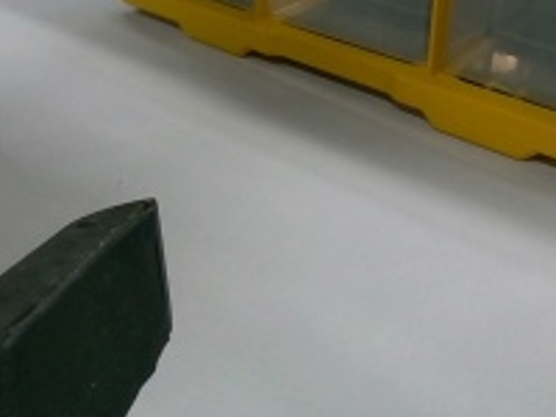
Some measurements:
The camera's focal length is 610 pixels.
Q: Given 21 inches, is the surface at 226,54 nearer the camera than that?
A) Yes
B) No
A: A)
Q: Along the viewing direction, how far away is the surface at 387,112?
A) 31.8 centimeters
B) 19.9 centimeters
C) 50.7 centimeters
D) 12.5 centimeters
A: A)
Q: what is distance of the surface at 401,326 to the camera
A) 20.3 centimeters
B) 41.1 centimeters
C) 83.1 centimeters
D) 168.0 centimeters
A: A)
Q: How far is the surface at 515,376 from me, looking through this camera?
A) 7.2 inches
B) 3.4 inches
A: A)
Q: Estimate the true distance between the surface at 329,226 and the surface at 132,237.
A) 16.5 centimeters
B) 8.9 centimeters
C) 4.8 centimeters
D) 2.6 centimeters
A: A)
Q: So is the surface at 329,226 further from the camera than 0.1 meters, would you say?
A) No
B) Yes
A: B)
